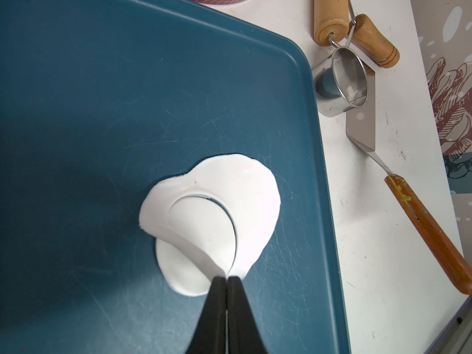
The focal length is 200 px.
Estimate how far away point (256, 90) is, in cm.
20.2
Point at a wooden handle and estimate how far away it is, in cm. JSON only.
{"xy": [370, 39], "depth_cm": 29.6}
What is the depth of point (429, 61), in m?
0.502
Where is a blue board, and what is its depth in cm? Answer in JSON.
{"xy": [113, 88], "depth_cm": 14.0}
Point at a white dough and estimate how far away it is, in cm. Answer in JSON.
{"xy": [191, 226], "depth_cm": 14.8}
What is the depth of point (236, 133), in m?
0.183
